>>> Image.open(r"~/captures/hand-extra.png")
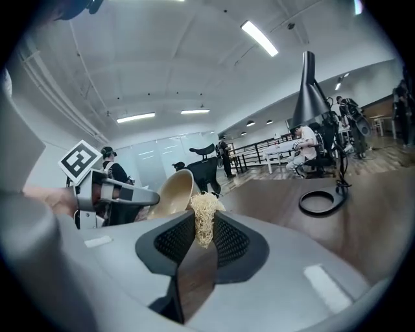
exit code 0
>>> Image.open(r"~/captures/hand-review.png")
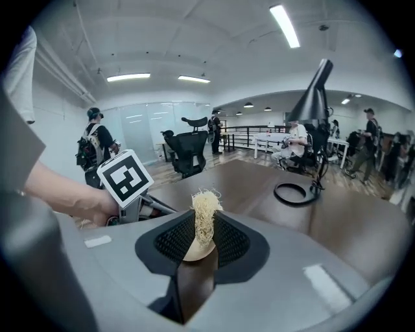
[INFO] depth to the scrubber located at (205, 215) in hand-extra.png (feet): 0.3
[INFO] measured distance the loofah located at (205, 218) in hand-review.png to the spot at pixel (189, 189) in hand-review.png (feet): 1.2
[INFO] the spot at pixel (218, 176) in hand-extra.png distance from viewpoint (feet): 13.7
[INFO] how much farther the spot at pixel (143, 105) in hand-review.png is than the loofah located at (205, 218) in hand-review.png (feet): 9.5
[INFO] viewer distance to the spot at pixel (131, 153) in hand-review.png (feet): 0.4
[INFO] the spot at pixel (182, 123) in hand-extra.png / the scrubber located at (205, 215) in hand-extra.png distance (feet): 15.7
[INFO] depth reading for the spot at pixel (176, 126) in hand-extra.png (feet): 13.8
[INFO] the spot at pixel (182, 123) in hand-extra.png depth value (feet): 14.2
